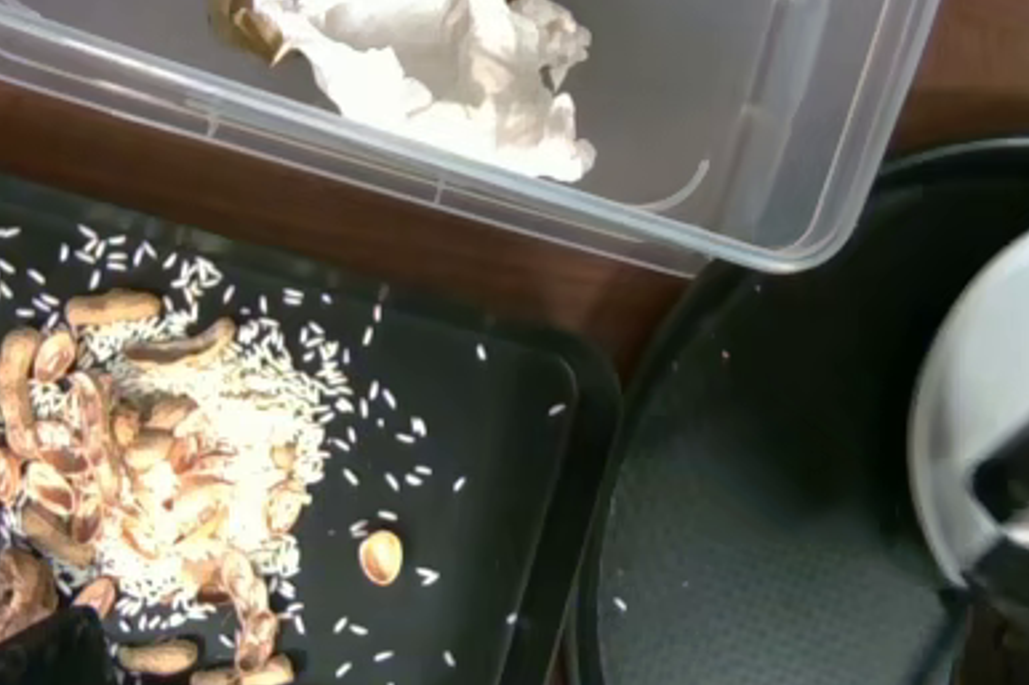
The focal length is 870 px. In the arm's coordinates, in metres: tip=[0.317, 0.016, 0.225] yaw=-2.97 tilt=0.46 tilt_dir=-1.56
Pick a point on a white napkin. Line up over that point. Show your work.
White napkin: at (435, 33)
Where the gripper would land: (487, 428)
Gap right in the image ≈ -0.018 m
Gap up in the image ≈ 0.128 m
Image right, in the arm's axes = (cos(yaw), sin(yaw)) = (cos(-2.97), sin(-2.97)) = (-0.985, -0.171)
Image up, in the arm's axes = (-sin(yaw), cos(yaw)) = (0.171, -0.985)
Move = gap right · image right + gap up · image up = -0.018 · (-0.985, -0.171) + 0.128 · (0.171, -0.985) = (0.040, -0.123) m
Target = tip + move = (0.317, 0.016) + (0.040, -0.123) = (0.357, -0.107) m
Length of the move = √(0.040² + (-0.123)²) = 0.129 m
Lined up before moving (within 0.02 m)? 0.129 ≥ 0.02, so no
